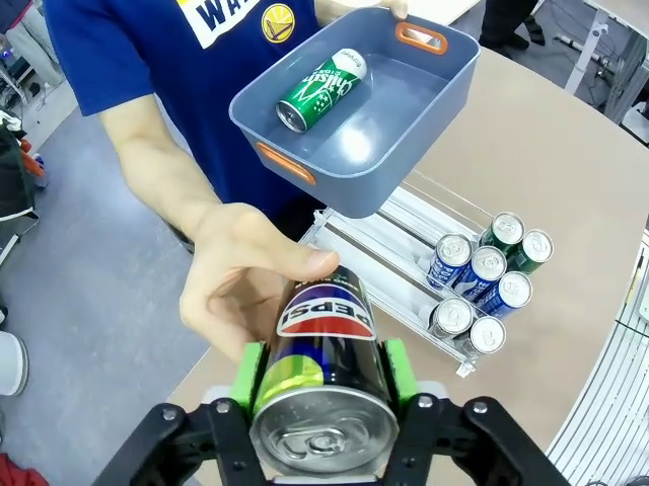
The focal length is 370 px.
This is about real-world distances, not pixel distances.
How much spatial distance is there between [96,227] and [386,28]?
6.548 feet

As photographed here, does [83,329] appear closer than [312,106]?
No

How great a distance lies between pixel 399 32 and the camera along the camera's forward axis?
0.450 metres

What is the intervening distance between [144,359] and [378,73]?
159.4 centimetres

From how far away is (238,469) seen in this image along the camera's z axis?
0.077 meters

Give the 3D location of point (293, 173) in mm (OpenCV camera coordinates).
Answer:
(-35, -79, 391)

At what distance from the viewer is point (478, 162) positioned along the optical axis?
27.27 inches

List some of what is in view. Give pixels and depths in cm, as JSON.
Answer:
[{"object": "held bin", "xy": [426, 112], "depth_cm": 34.6}]

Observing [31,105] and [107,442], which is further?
[31,105]

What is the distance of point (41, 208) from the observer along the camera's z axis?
6.521 ft

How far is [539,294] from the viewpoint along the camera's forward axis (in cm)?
58.3

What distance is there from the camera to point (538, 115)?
0.720 meters

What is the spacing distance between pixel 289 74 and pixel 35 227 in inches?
96.04

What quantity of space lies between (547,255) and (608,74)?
2.497 metres

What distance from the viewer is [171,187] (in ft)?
1.060

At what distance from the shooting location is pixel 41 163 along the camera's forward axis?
7.049 feet

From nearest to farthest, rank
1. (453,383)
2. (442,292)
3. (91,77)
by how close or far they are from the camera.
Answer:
(91,77)
(453,383)
(442,292)

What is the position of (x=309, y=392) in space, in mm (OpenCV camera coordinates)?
(-5, 42, 99)
